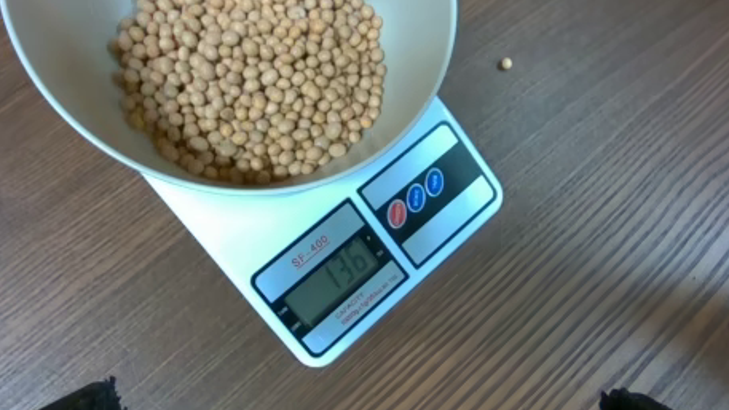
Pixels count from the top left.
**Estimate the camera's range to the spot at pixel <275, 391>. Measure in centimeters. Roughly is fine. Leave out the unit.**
27

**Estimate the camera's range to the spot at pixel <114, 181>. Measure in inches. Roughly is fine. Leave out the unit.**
11

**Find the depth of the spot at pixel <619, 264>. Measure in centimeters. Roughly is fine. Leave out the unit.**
33

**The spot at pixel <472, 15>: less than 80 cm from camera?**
Yes.

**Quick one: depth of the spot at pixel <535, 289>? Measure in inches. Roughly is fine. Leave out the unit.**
12

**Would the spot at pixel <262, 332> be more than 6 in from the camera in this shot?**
Yes.

